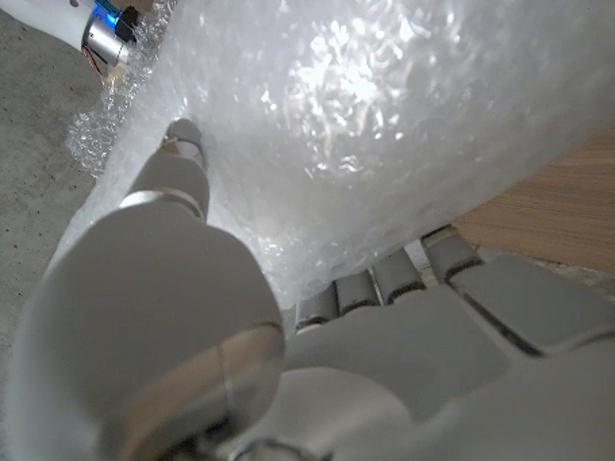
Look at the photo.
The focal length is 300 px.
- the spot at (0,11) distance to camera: 65.0 cm
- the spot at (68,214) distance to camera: 72.3 cm
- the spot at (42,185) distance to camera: 69.9 cm
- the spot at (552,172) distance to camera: 28.8 cm
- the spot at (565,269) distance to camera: 36.6 cm
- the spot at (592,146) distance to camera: 24.5 cm
